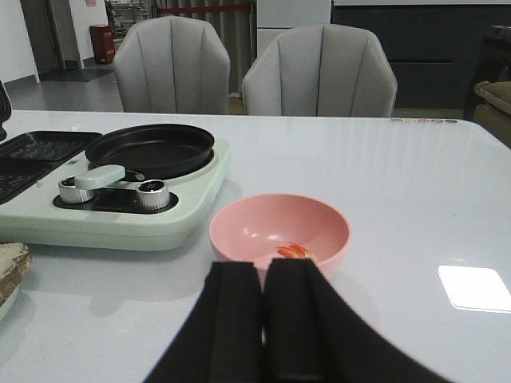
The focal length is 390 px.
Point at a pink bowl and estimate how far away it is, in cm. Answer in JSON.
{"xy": [256, 223], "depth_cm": 42.1}
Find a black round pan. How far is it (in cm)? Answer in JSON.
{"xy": [164, 151], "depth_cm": 55.8}
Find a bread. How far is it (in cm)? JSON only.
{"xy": [14, 257], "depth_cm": 35.0}
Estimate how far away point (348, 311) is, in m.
0.085
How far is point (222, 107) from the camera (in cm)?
171.9
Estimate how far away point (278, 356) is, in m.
0.078
